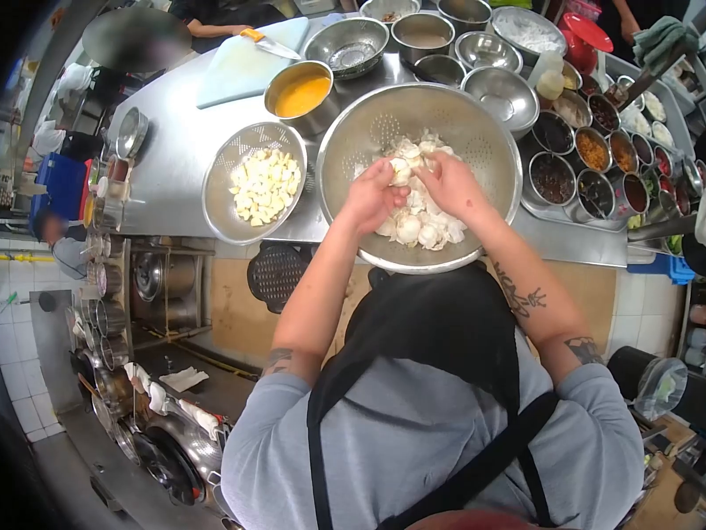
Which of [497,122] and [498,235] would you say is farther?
[497,122]

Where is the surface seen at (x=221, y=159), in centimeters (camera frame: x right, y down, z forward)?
(-35.1, -27.1, 61.3)

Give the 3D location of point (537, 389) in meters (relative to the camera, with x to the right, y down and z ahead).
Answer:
(0.170, 0.120, 0.193)

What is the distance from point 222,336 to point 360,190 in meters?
1.629

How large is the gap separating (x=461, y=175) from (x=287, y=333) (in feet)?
1.155

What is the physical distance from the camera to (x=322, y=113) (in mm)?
567

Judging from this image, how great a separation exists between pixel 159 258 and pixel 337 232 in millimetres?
1300

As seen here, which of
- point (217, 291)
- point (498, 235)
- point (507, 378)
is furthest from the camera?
point (217, 291)

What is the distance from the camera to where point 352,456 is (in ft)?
0.563

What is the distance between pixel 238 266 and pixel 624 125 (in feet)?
6.757

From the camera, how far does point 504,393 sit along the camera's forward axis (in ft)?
0.617

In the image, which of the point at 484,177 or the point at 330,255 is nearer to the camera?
the point at 330,255

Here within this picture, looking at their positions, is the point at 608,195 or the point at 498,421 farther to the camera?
the point at 608,195

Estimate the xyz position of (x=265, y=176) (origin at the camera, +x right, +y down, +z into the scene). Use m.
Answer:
(-0.225, -0.219, 0.635)

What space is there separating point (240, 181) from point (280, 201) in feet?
0.467

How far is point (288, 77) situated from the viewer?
20.69 inches

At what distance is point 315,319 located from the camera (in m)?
0.394

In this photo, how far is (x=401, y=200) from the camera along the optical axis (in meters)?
0.437

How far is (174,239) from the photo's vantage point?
1.689 meters

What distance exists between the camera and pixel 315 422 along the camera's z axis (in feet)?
0.681

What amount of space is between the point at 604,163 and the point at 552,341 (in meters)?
0.486

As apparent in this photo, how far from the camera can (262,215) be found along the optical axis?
63.4 cm

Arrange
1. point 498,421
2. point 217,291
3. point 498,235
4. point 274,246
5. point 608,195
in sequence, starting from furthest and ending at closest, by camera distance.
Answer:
point 217,291
point 274,246
point 608,195
point 498,235
point 498,421
